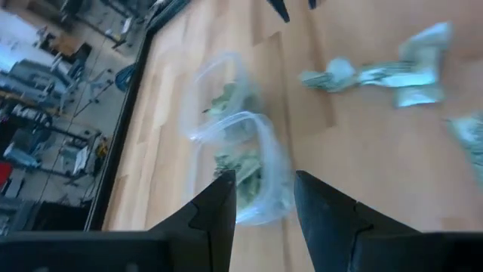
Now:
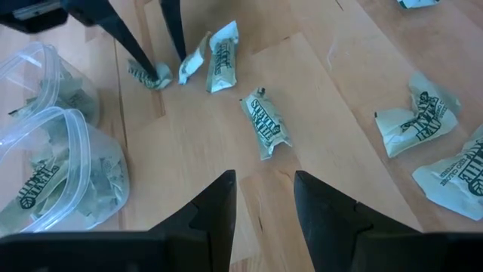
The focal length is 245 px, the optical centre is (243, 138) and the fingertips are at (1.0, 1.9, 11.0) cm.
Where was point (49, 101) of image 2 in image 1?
[236, 104]
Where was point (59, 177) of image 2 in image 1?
[242, 174]
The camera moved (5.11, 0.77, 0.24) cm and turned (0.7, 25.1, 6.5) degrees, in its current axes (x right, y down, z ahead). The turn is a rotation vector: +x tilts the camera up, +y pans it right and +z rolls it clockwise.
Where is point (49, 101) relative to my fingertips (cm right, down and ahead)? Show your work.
Match in image 1: (236, 104)
Lens distortion: small
Without the rotation = (236, 104) rotated by (-0.7, -25.1, -6.5) degrees = (116, 111)
Shift in x = 116 − 49 = 67 px
Pixels from centre = 116 − 243 = -127 px
Depth = (focal length × move right − pixels from centre × move ahead) ÷ shift = (245 × 5.11 − (-127) × 0.24) ÷ 67 = (1251.95 − (-30.48)) ÷ 67 = 1282.43 ÷ 67 = 19.1 cm
Right of the camera ≈ -15.3 cm
Down from the camera ≈ -2.9 cm
From the fingertips = (right, down, depth) − fingertips = (-15.3, -2.9, 19.1) − (1.0, 1.9, 11.0) = (-16.3, -4.8, 8.1) cm
Between the fingers? no
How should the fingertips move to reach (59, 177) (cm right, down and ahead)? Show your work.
Match in image 1: (242, 174)
Lens distortion: small
Without the rotation = (242, 174) rotated by (-0.7, -25.1, -6.5) degrees = (132, 187)
Shift in x = 132 − 59 = 73 px
Pixels from centre = 132 − 243 = -111 px
Depth = (focal length × move right − pixels from centre × move ahead) ÷ shift = (245 × 5.11 − (-111) × 0.24) ÷ 73 = (1251.95 − (-26.64)) ÷ 73 = 1278.59 ÷ 73 = 17.5 cm
Right of the camera ≈ -13.3 cm
Down from the camera ≈ 2.8 cm
From the fingertips = (right, down, depth) − fingertips = (-13.3, 2.8, 17.5) − (1.0, 1.9, 11.0) = (-14.3, 0.9, 6.5) cm
Between the fingers? no
